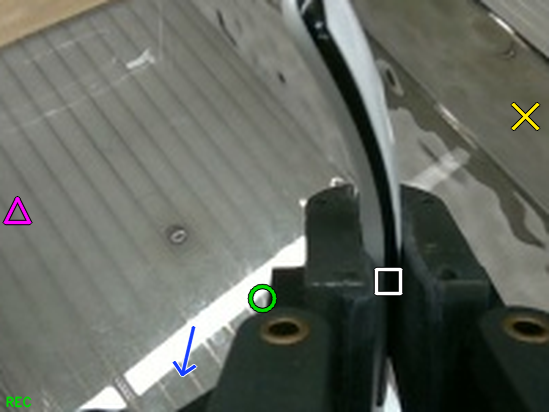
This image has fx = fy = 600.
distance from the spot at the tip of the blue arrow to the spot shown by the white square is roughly 144 mm
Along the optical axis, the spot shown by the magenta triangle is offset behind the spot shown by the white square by 148 mm.
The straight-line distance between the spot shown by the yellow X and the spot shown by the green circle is 123 mm.
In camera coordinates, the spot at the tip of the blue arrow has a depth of 212 mm.
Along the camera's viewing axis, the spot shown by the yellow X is 223 mm out.
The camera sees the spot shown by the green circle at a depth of 227 mm.
